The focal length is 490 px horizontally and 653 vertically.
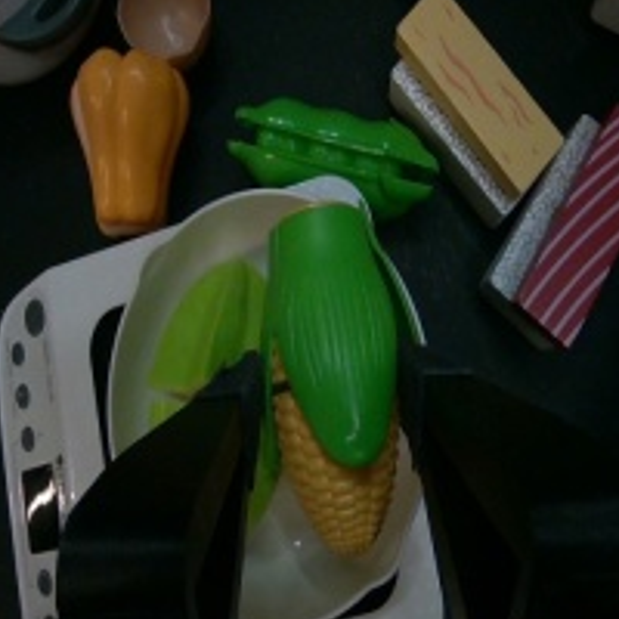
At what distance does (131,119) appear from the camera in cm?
22.1

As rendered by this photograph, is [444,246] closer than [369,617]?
No

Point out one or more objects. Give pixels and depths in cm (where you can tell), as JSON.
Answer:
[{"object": "green pea pod", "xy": [338, 134], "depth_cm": 22.3}, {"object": "corn", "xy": [338, 376]}, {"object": "wafer block", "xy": [481, 88], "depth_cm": 21.3}, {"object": "orange squash", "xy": [125, 140], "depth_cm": 22.3}]

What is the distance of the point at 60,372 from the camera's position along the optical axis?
8.38 inches

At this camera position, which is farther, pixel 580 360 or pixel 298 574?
pixel 580 360

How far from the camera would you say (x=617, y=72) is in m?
0.240

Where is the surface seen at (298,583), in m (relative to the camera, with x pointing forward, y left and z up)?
(0.180, 0.004, -0.076)

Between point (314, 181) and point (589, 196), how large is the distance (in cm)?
11.7

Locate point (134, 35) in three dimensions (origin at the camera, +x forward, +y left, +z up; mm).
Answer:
(245, 89, 104)

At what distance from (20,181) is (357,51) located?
0.606 ft

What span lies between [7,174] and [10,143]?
1.3cm

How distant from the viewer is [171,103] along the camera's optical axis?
0.230 meters

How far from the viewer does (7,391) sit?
0.714 ft

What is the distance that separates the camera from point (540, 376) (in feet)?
0.749

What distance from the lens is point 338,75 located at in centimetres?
25.2

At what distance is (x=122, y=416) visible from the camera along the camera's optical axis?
188 millimetres

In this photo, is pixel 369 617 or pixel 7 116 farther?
pixel 7 116

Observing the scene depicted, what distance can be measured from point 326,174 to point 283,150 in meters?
0.023
